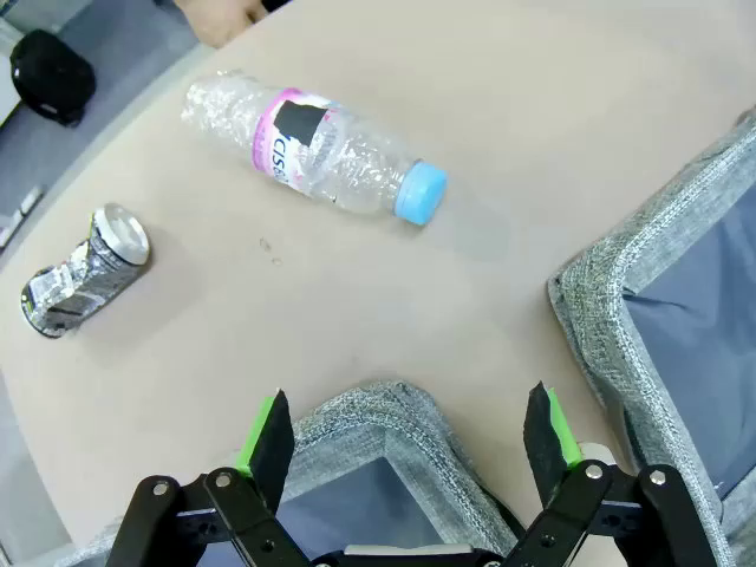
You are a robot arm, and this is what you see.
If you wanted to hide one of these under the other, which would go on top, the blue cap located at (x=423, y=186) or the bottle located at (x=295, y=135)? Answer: the bottle
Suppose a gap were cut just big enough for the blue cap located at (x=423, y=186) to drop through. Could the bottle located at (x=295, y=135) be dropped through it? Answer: no
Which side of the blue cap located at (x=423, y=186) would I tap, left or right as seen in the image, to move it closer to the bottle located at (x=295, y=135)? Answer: right
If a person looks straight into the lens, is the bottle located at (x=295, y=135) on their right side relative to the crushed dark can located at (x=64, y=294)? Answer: no
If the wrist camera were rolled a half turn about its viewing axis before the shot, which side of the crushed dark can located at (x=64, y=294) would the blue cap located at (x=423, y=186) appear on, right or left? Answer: left
